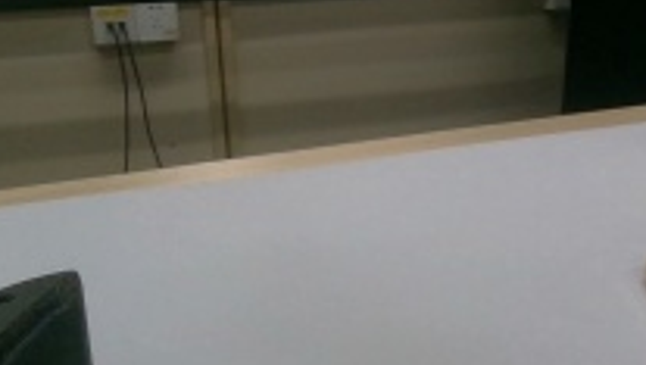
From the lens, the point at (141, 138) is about 1.51 meters away.
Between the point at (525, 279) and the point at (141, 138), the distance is 1.30 meters.
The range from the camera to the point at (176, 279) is 0.32 meters.
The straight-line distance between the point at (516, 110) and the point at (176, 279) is 1.71 meters.
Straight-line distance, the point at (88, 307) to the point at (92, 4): 1.13 meters.
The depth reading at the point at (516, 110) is 1.90 meters.
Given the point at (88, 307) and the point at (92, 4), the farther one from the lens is the point at (92, 4).
